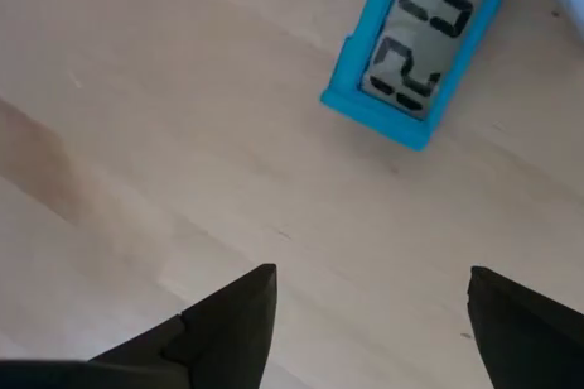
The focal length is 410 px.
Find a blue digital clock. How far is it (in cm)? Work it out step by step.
Position in the image: (425, 18)
Opposite edges: (362, 15), (466, 66)
Size in pixels = √((466 − 362)² + (66 − 15)²) = 116 px
Real size ≈ 3.2 cm
Distance = focal length × real size ÷ size in pixels = 410 × 3.2 ÷ 116 = 11.3 cm
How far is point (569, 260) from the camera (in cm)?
13.1
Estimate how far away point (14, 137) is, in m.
0.209
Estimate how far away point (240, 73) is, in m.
0.149
